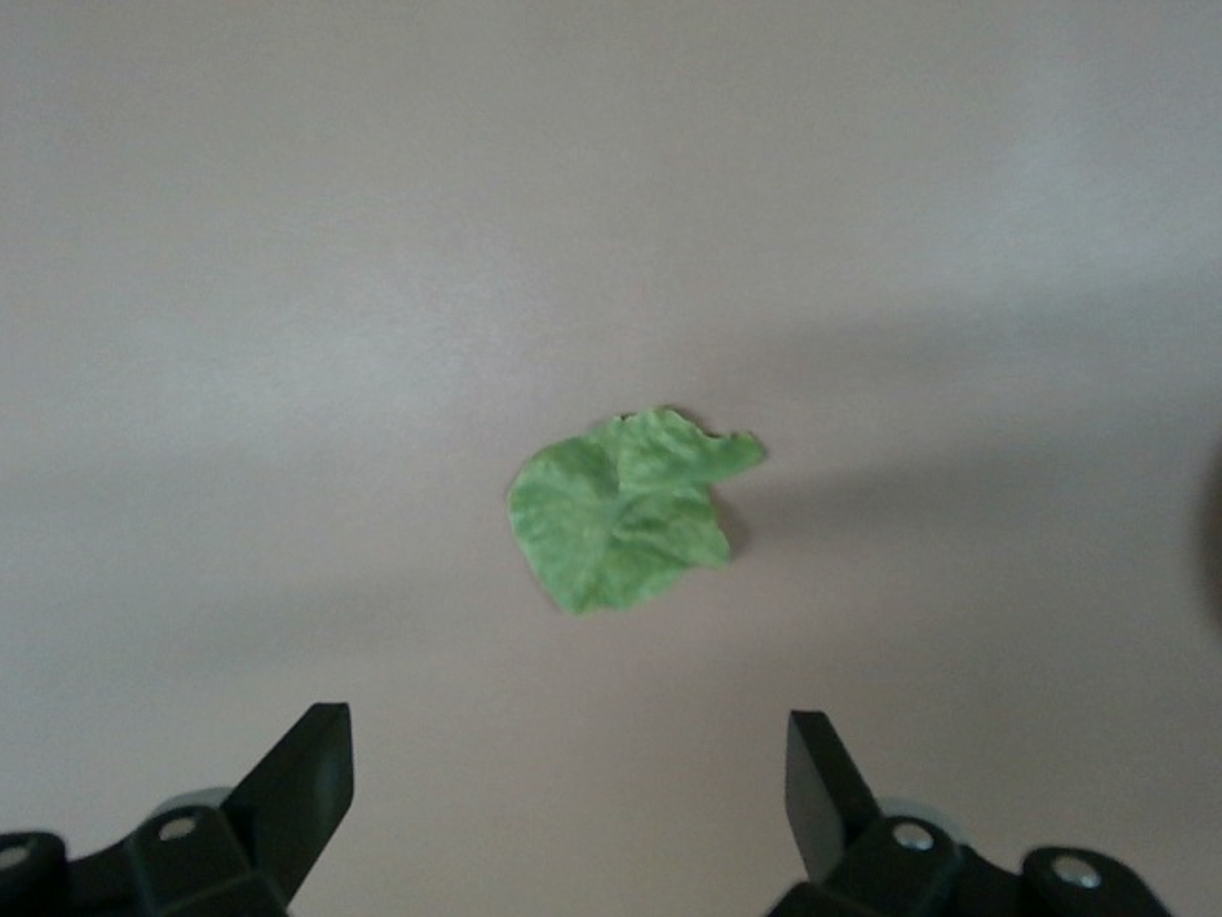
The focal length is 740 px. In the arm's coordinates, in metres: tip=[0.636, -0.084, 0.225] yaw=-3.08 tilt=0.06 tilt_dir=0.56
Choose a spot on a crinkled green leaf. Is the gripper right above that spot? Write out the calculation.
Crinkled green leaf: pixel (613, 514)
Going straight down, the gripper lands at: (620, 537)
Offset right in the image ≈ -0.003 m
Offset up in the image ≈ 0.011 m
Image right, in the arm's axes = (cos(yaw), sin(yaw)) = (cos(-3.08), sin(-3.08)) = (-0.998, -0.062)
Image up, in the arm's axes = (-sin(yaw), cos(yaw)) = (0.062, -0.998)
Move = offset right × image right + offset up × image up = -0.003 × (-0.998, -0.062) + 0.011 × (0.062, -0.998) = (0.004, -0.011) m
New position = tip + move = (0.636, -0.084) + (0.004, -0.011) = (0.640, -0.095) m
Length of the move = √(0.004² + (-0.011)²) = 0.012 m
Lined up (within 0.02 m)? 0.012 < 0.02, so yes
